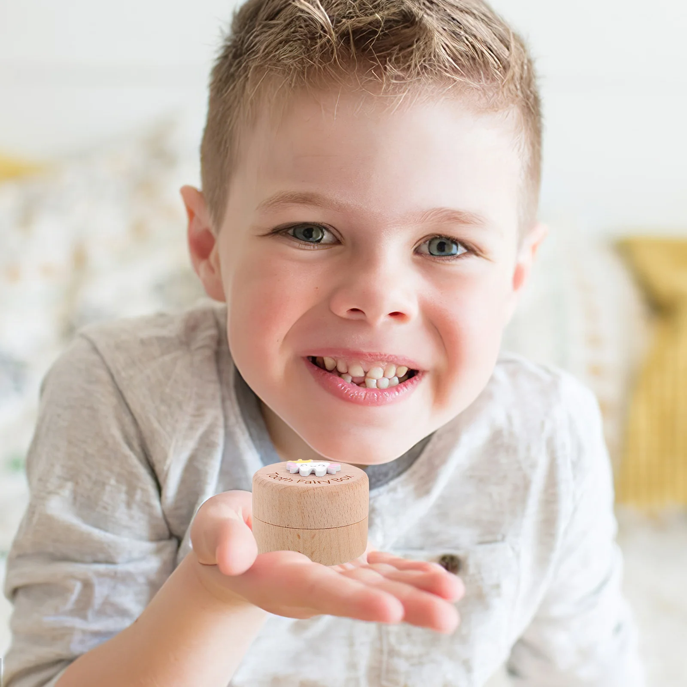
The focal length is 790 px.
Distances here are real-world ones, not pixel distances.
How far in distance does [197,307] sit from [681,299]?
27.4 inches

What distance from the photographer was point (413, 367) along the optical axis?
458 millimetres

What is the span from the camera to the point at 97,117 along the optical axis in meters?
1.42

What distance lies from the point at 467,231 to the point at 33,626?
366 mm

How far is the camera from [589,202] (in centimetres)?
137

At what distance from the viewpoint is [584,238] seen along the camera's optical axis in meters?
1.23

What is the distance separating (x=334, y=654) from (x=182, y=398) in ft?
0.71

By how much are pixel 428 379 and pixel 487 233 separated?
0.09 m

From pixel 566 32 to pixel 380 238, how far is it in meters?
1.05

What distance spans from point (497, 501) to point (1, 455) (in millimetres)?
569

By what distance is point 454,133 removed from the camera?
16.9 inches

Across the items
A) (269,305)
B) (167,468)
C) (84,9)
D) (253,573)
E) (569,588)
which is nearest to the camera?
(253,573)

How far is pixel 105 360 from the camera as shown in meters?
0.56

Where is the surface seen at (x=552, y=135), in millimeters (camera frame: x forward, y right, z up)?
(1360, 362, 360)

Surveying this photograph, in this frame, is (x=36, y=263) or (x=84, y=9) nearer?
(x=36, y=263)

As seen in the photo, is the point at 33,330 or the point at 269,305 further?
the point at 33,330

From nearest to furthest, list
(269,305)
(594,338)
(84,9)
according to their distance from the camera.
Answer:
(269,305) < (594,338) < (84,9)

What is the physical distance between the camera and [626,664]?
671mm

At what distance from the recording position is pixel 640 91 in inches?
52.3

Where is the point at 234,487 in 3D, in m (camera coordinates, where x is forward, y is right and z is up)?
(0.53, -0.07, -0.10)

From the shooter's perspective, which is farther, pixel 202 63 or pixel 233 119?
pixel 202 63

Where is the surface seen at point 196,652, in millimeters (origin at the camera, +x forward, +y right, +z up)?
(412, -77, -162)

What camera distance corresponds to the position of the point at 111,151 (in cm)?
131
